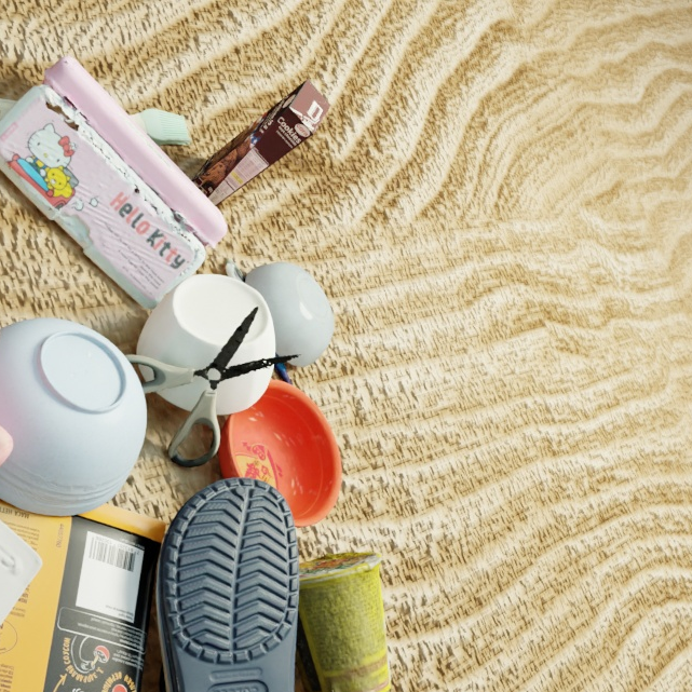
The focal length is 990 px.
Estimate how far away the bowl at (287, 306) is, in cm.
92.9
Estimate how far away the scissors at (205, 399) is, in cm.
76.5
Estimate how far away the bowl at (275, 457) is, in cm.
85.0
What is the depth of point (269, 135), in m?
0.889
